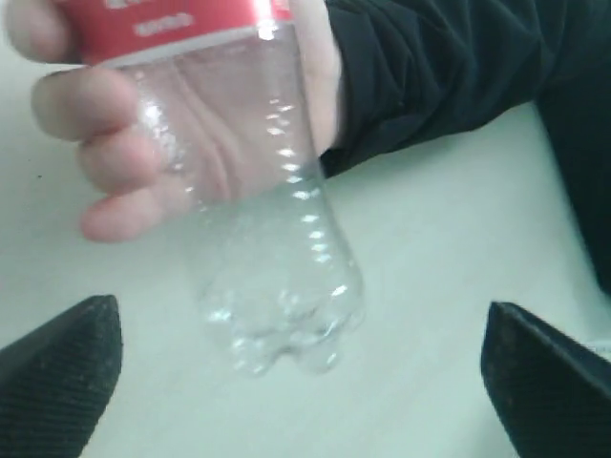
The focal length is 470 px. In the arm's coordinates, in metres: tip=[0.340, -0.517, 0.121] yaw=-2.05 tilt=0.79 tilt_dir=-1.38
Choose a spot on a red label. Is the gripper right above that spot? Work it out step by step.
Red label: at (113, 28)
Where the gripper would land: (129, 295)
Error right in the image ≈ -0.042 m
Error up in the image ≈ 0.081 m
Image right, in the arm's axes = (cos(yaw), sin(yaw)) = (cos(-2.05), sin(-2.05)) = (-0.461, -0.887)
Image up, in the arm's axes = (-sin(yaw), cos(yaw)) = (0.887, -0.461)
Move = error right × image right + error up × image up = -0.042 × (-0.461, -0.887) + 0.081 × (0.887, -0.461) = (0.091, 0.000) m
New position = tip + move = (0.340, -0.517) + (0.091, 0.000) = (0.431, -0.517) m
Length of the move = √(0.091² + 0.000²) = 0.091 m
Lined up (within 0.02 m)? 0.091 ≥ 0.02, so no
